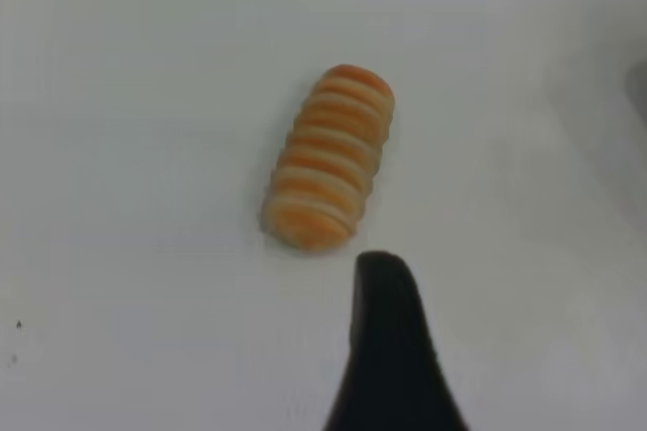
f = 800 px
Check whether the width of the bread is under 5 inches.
Yep.
